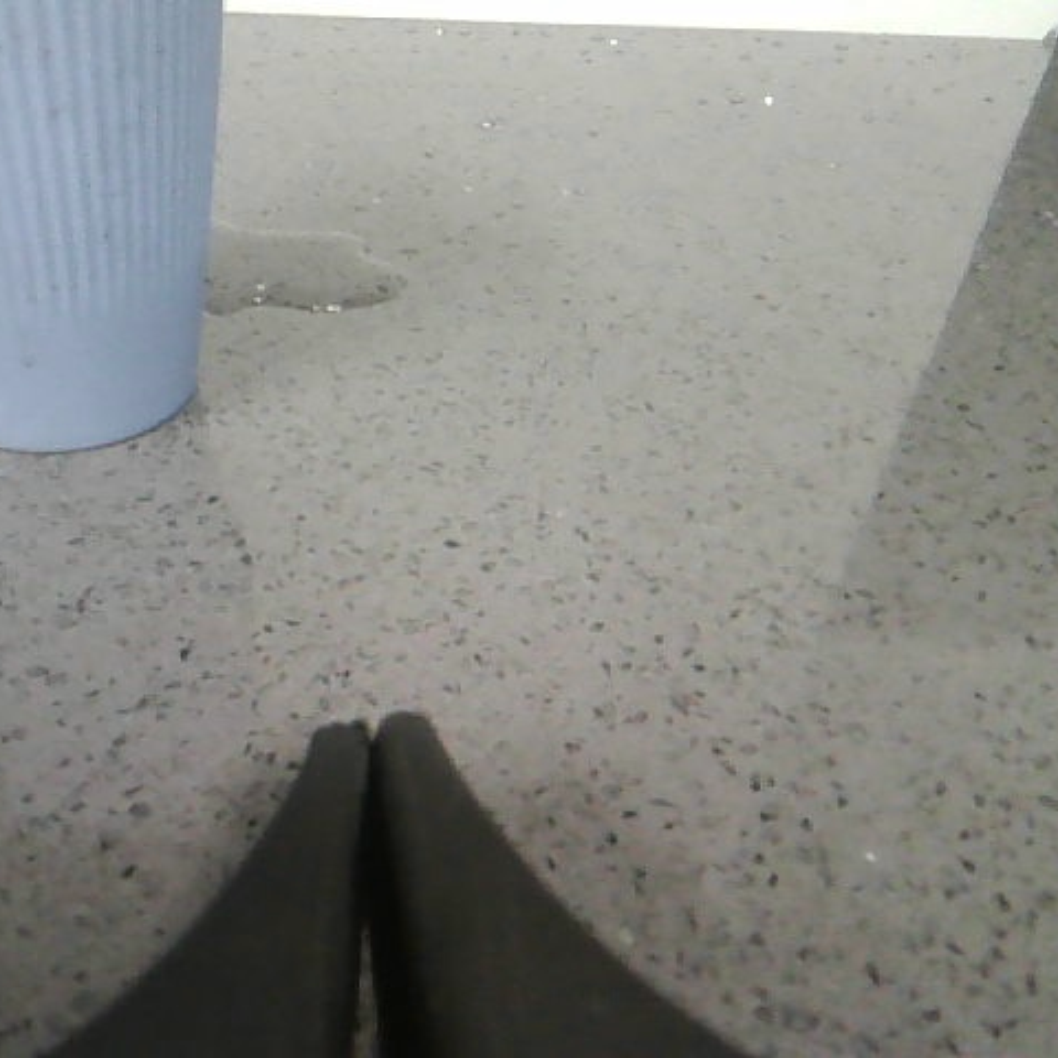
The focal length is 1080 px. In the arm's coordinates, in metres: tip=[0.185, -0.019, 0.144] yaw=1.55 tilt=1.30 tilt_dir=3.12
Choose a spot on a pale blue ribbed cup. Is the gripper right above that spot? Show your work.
Pale blue ribbed cup: at (23, 144)
Going straight down, the gripper lands at: (387, 944)
Gap right in the image ≈ -0.054 m
Gap up in the image ≈ 0.094 m
Image right, in the arm's axes = (cos(yaw), sin(yaw)) = (cos(1.55), sin(1.55)) = (0.021, 1.000)
Image up, in the arm's axes = (-sin(yaw), cos(yaw)) = (-1.000, 0.021)
Move = gap right · image right + gap up · image up = -0.054 · (0.021, 1.000) + 0.094 · (-1.000, 0.021) = (-0.095, -0.052) m
Target = tip + move = (0.185, -0.019) + (-0.095, -0.052) = (0.090, -0.071) m
Distance to move = √((-0.095)² + (-0.052)²) = 0.108 m
Lined up (within 0.02 m)? 0.108 ≥ 0.02, so no
